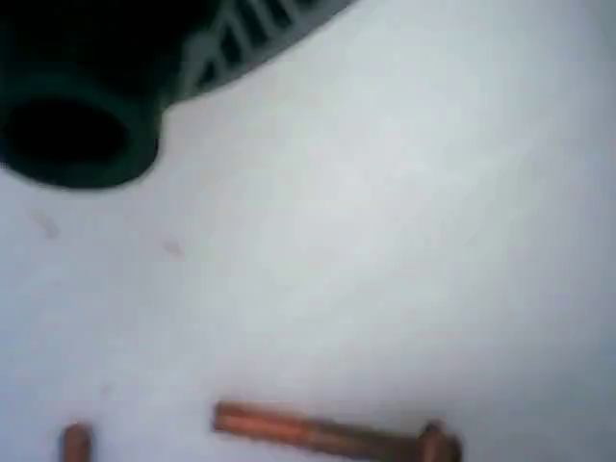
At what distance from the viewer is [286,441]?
0.687 feet

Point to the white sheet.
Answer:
[385,241]

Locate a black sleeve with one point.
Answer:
(72, 134)
